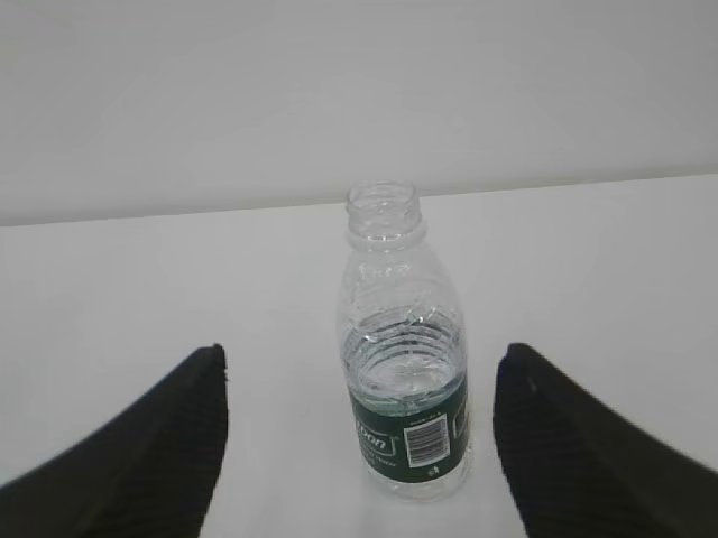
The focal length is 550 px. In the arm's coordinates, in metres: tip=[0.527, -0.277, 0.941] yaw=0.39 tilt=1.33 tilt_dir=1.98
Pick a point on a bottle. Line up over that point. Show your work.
Bottle: pixel (404, 387)
Going straight down, the gripper lands: below the picture
Error right in the picture ≈ 0.013 m
Error up in the picture ≈ 0.071 m
Picture right, in the arm's axes = (cos(yaw), sin(yaw)) = (cos(0.39), sin(0.39)) = (0.925, 0.380)
Picture up, in the arm's axes = (-sin(yaw), cos(yaw)) = (-0.380, 0.925)
Move = error right × picture right + error up × picture up = 0.013 × (0.925, 0.380) + 0.071 × (-0.380, 0.925) = (-0.015, 0.071) m
Target = tip + move = (0.527, -0.277) + (-0.015, 0.071) = (0.512, -0.206) m
Distance to move = √((-0.015)² + 0.071²) = 0.073 m
Already lined up (within 0.02 m)? 0.073 ≥ 0.02, so no
